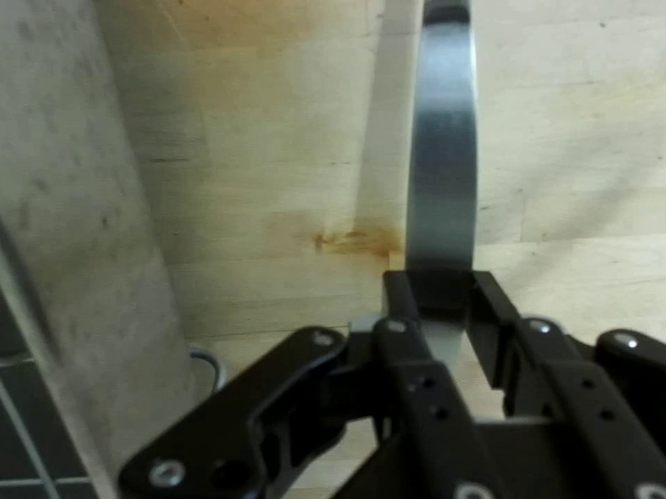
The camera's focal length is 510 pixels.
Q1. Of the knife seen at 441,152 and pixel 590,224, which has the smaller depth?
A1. The knife seen at 441,152

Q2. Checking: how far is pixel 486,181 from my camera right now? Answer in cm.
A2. 22.2 cm

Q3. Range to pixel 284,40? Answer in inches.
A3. 7.7 in

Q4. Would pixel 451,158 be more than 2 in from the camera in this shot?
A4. Yes

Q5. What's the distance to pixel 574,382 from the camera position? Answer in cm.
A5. 9.6 cm

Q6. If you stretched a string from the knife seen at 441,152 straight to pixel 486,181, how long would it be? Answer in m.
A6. 0.085 m

